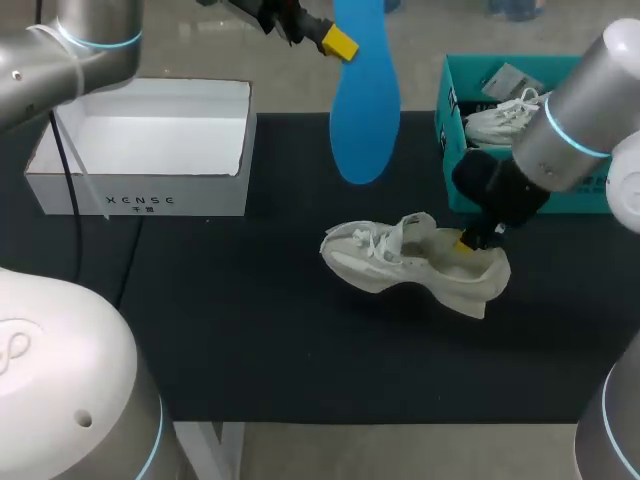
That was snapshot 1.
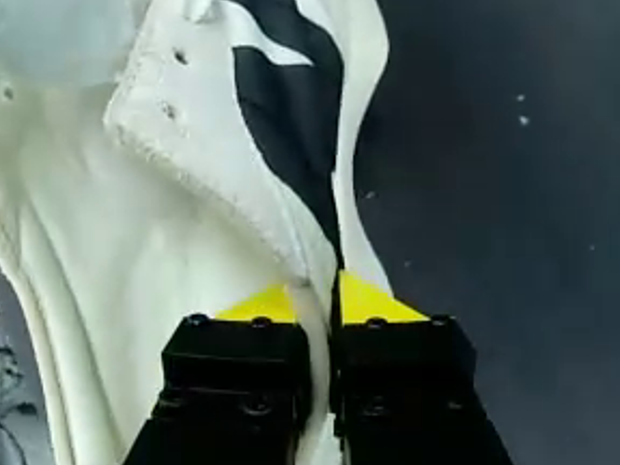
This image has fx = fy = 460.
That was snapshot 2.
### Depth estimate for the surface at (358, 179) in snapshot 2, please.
9.5 in

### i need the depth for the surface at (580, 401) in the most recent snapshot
8.6 in

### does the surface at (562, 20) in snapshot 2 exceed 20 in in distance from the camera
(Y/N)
N

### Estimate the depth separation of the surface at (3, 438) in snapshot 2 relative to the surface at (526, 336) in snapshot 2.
17.9 in

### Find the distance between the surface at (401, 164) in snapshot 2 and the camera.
9.5 in

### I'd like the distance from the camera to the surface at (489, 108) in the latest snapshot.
9.4 in

